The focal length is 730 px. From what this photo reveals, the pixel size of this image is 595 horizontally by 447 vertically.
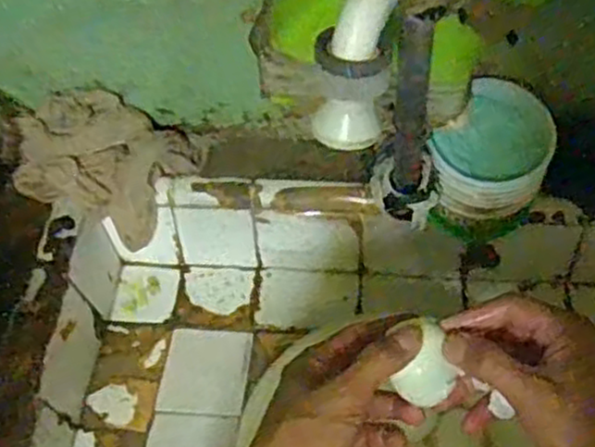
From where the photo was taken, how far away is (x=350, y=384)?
40.8cm

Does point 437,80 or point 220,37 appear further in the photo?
point 220,37

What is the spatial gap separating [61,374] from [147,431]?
0.317ft

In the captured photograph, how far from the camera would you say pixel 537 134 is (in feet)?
2.095

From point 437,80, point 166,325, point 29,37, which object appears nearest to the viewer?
point 437,80

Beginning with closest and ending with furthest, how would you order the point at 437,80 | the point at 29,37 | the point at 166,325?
1. the point at 437,80
2. the point at 29,37
3. the point at 166,325

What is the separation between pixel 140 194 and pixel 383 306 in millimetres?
277

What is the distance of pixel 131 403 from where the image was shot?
725mm

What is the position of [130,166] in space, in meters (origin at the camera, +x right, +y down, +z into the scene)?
(-0.159, -0.056, 0.718)

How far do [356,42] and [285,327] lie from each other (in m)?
0.465

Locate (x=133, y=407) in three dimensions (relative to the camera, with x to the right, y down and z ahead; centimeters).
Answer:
(-15.6, 17.7, 72.3)

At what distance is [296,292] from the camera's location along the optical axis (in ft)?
2.546

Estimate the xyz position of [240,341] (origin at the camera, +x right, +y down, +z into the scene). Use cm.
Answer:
(-5.8, 12.1, 75.9)

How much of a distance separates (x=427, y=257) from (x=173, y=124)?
0.977 feet

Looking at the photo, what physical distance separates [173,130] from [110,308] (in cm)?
19.8

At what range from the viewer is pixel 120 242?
2.612ft

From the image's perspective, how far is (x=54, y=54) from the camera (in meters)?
0.707

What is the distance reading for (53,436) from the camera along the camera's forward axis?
675 mm

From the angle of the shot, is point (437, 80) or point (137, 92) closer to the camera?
point (437, 80)

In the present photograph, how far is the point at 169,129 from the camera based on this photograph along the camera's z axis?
0.740 meters

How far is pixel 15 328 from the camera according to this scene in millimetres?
656

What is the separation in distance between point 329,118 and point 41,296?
0.410 meters
